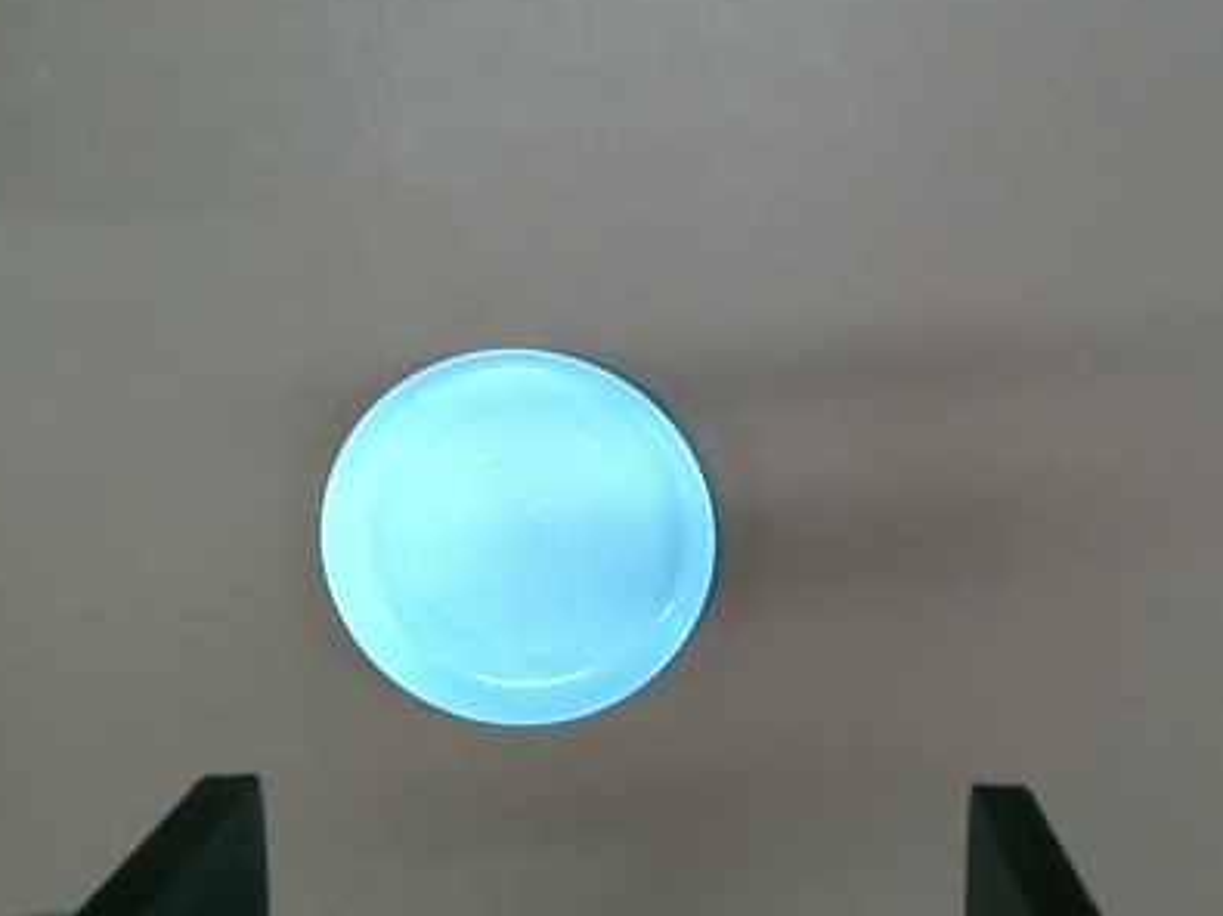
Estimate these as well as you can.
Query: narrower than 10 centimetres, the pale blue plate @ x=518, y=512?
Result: nope
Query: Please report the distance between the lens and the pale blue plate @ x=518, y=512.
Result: around 57.8 centimetres
